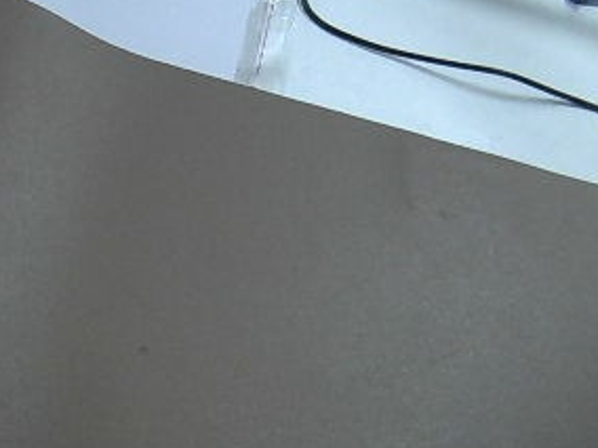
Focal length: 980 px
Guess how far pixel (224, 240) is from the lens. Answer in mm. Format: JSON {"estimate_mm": 320}
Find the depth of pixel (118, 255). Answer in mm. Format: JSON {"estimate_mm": 303}
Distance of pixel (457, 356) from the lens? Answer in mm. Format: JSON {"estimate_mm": 324}
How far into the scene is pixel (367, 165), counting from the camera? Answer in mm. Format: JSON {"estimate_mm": 358}
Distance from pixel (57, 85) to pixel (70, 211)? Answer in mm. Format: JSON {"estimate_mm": 52}
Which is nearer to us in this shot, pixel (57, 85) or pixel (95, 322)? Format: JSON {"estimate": "pixel (95, 322)"}
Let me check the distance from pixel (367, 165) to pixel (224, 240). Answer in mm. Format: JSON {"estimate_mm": 66}
